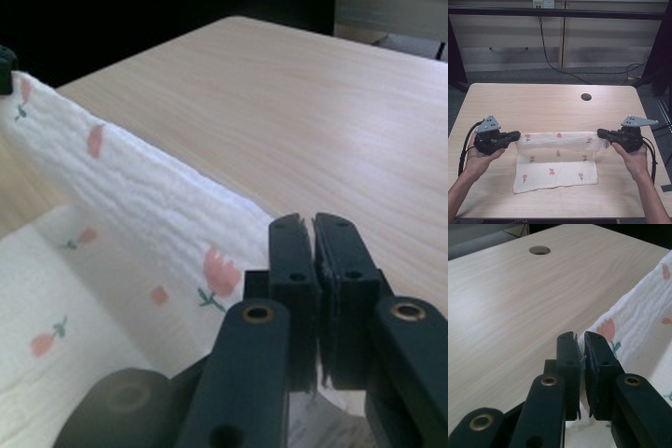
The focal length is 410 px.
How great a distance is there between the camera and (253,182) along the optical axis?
33.8 centimetres

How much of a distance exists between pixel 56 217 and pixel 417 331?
1.141ft

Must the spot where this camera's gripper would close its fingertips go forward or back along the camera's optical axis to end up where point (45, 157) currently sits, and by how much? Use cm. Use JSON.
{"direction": "forward", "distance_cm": 13.7}

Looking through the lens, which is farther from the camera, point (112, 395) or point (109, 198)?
point (109, 198)

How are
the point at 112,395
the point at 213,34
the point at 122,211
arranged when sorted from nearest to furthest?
the point at 112,395 < the point at 122,211 < the point at 213,34

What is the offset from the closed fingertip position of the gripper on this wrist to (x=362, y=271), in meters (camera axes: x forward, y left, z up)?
(-0.035, -0.004, -0.003)

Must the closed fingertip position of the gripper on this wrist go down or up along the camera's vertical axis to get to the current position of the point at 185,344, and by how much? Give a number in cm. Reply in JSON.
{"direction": "down", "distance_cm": 6.3}

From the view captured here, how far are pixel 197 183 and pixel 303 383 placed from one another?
0.105m

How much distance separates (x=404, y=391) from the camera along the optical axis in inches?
2.18

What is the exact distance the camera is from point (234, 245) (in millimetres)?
137

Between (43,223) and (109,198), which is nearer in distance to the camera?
(109,198)

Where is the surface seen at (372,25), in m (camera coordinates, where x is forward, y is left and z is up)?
(1.633, -0.624, 0.836)

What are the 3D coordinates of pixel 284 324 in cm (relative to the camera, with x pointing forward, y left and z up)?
(6.5, -1.0, -1.6)

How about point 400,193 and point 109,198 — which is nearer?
point 109,198

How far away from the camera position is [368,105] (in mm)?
389

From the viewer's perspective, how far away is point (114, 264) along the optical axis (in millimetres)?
303

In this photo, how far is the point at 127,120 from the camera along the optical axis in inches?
18.55

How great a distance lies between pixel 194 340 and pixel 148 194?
101 millimetres

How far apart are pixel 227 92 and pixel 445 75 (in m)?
0.239

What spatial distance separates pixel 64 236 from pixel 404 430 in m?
0.322

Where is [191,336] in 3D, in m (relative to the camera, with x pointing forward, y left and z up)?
(0.242, 0.018, -0.066)

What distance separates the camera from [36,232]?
1.159 ft

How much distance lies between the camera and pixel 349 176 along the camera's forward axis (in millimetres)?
317

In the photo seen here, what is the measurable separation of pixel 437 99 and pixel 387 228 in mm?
187

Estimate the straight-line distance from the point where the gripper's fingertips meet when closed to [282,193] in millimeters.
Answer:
213

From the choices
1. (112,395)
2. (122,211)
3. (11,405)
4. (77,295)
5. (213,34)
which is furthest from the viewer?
(213,34)

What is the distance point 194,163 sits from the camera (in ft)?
1.237
